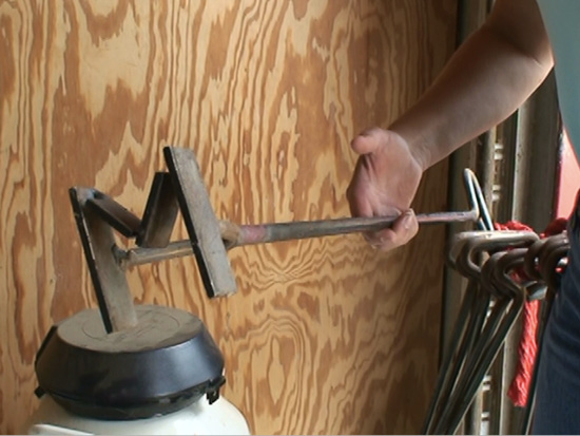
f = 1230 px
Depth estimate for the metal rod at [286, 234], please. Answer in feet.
5.1
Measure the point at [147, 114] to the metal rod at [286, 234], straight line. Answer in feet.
2.3
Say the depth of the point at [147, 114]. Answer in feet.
7.2
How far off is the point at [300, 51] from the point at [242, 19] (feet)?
0.4
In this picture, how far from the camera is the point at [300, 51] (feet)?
7.6
